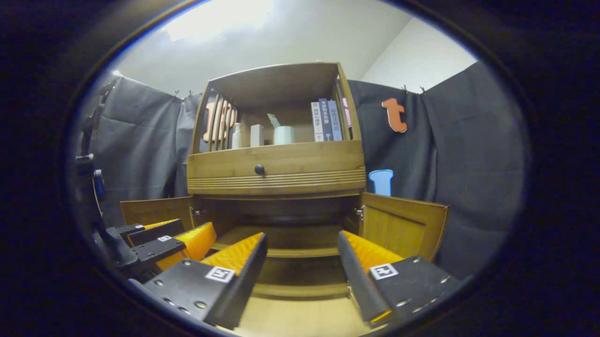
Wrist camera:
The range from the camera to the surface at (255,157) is 366 millimeters.
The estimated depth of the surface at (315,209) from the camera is 650 millimeters.
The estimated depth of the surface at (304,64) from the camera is 465 millimeters.
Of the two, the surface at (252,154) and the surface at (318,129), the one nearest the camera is the surface at (252,154).
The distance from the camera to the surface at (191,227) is 328 millimeters.
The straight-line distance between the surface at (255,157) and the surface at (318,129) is 358 millimeters.
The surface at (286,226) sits 624 millimeters from the camera.
